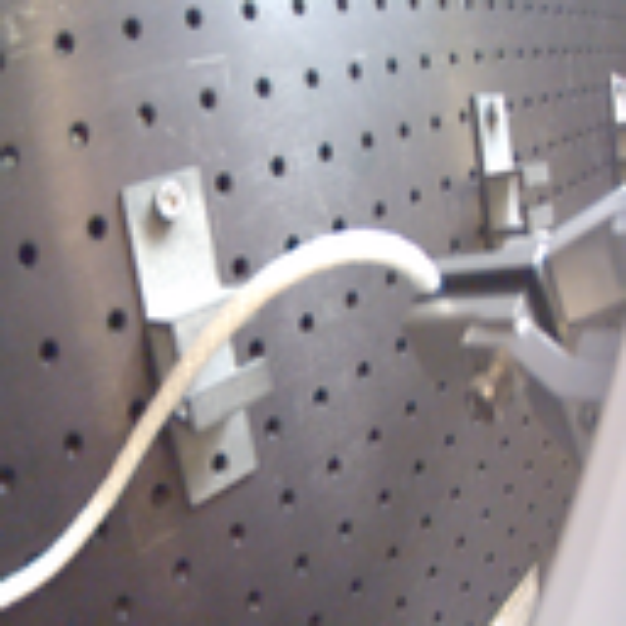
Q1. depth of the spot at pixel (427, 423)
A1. Approximately 254 millimeters.

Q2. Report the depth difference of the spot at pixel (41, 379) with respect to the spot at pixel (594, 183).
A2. Approximately -224 millimeters.

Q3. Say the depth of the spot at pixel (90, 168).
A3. Approximately 157 millimeters.

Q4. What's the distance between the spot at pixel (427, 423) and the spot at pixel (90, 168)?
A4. Approximately 180 millimeters.

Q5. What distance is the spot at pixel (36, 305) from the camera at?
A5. Approximately 147 millimeters.

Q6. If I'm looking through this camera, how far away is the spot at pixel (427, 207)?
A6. Approximately 251 millimeters.

